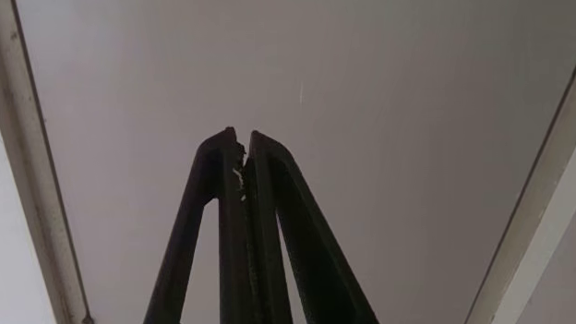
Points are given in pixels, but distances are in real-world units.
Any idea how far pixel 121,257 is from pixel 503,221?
44.3 centimetres
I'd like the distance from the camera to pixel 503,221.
71.5 centimetres
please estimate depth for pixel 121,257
73.3 centimetres
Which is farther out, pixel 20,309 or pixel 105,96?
Pixel 20,309
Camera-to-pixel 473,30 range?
56.4 centimetres
